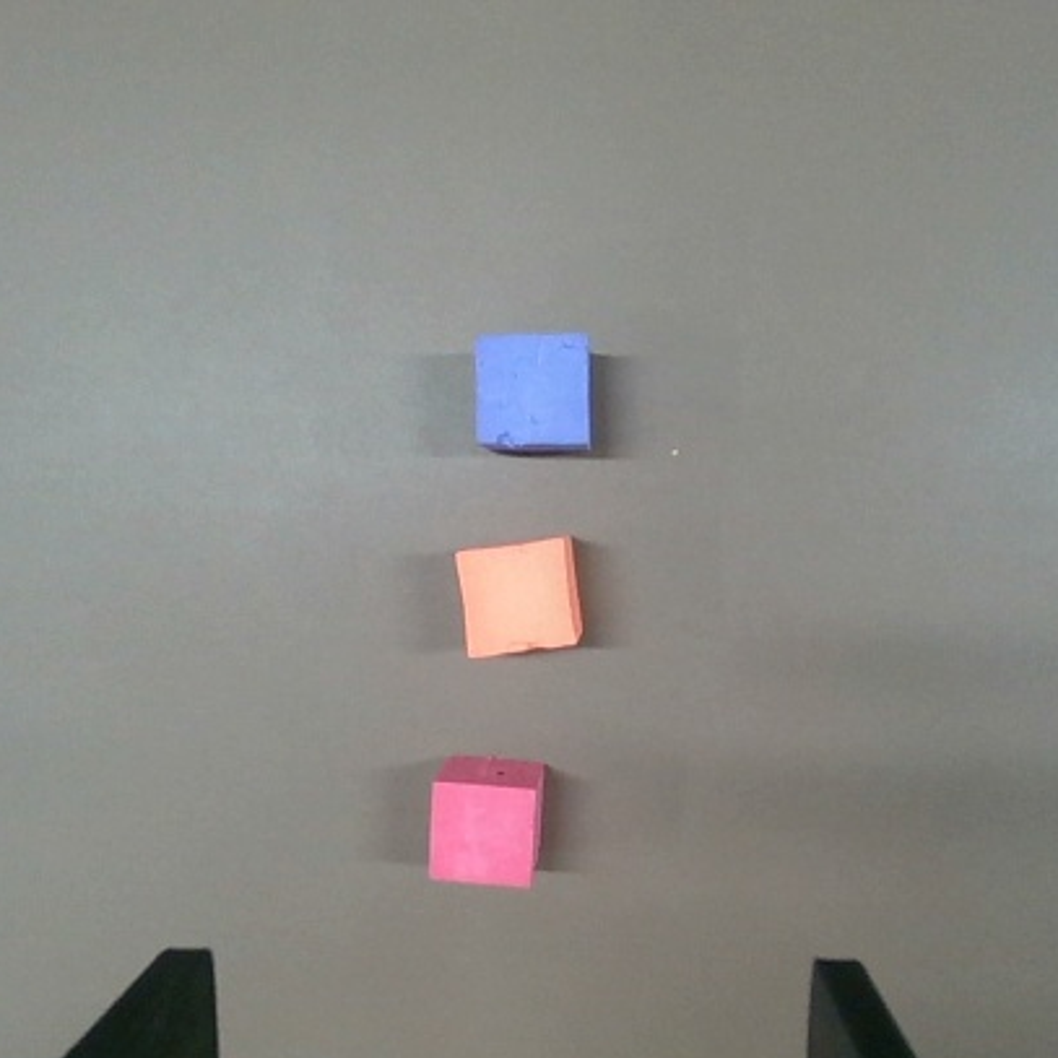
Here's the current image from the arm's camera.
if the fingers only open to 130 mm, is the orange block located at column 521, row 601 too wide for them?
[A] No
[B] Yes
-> A
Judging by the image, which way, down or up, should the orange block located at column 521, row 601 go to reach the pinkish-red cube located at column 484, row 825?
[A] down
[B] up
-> A
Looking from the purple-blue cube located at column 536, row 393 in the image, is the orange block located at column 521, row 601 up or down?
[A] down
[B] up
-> A
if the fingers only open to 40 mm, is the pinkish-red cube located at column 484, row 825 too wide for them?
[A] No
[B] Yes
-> B
